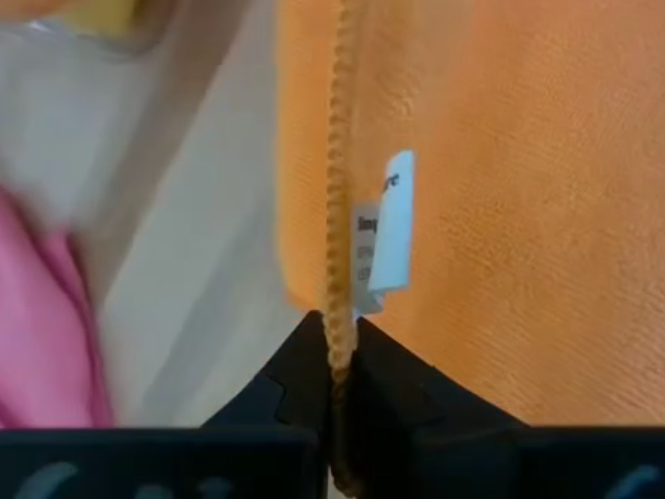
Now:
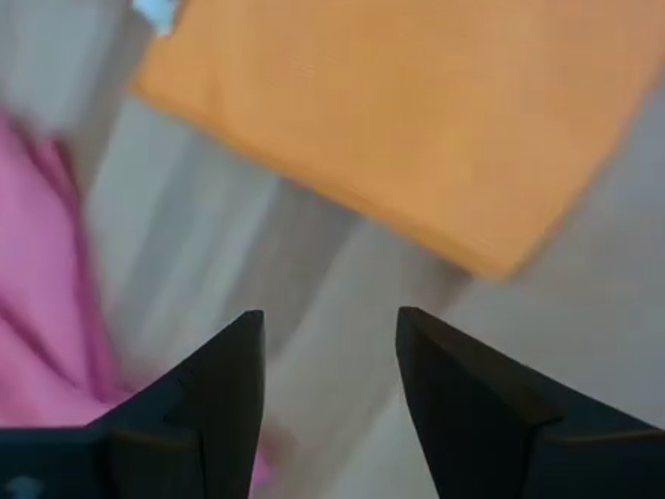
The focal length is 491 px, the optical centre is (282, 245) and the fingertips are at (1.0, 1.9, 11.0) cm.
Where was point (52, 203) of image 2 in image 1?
[61, 303]
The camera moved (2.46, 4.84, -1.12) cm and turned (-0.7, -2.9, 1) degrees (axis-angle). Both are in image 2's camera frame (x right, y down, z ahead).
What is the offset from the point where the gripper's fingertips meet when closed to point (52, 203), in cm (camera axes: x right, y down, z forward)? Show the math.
Same point in image 1: (61, 303)
Lens distortion: small
Without the rotation = (61, 303) rotated by (0.7, 2.9, -1) degrees = (91, 299)
Parallax in y = 299 - 203 = 96 px
Pixels from centre = 299 - 245 = 54 px
Depth = (focal length × move down - pixels from centre × move ahead) / parallax = (491 × 4.84 - 54 × (-1.12)) / 96 = (2376.44 - (-60.48)) / 96 = 2436.92 / 96 = 25.4 cm
Right of the camera = (x - centre x) × depth / focal length = (52 - 282) × 25.4 / 491 = -11.9 cm
Down from the camera = (y - centre y) × depth / focal length = (203 - 245) × 25.4 / 491 = -2.2 cm
Offset = (right, down, depth) - fingertips = (-11.9, -2.2, 25.4) - (1.0, 1.9, 11.0) = (-12.9, -4.1, 14.4) cm
Between the fingers? no
